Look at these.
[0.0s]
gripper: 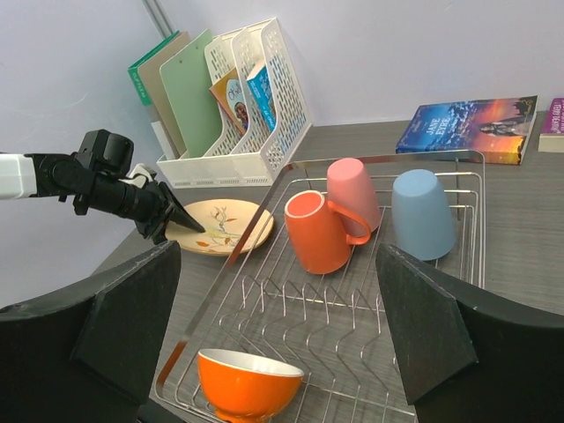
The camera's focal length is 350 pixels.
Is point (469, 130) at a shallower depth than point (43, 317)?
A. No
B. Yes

A. No

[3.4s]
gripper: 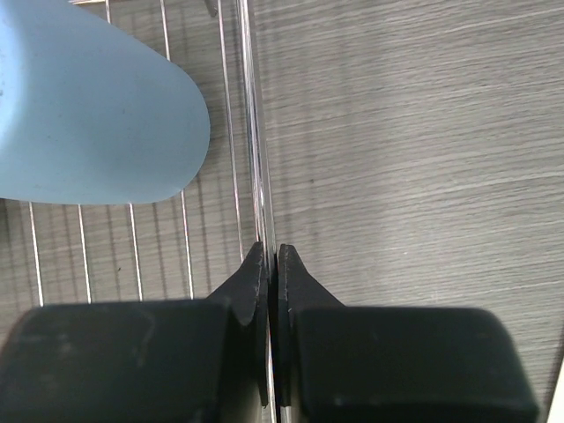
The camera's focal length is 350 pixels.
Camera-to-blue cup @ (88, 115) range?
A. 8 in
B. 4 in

B. 4 in

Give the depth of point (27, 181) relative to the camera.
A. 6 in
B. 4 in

B. 4 in

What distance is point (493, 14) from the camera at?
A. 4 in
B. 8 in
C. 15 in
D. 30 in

B. 8 in

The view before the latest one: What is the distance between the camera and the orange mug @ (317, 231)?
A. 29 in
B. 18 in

B. 18 in

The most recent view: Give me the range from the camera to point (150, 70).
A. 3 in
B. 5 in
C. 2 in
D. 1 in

B. 5 in

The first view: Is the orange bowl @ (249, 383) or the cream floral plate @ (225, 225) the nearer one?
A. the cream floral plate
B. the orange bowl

B. the orange bowl

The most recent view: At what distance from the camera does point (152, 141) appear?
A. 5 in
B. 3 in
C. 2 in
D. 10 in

A. 5 in

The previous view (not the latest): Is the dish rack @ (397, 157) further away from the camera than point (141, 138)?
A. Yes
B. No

B. No

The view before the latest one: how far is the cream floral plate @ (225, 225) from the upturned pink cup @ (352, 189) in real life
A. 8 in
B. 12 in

B. 12 in

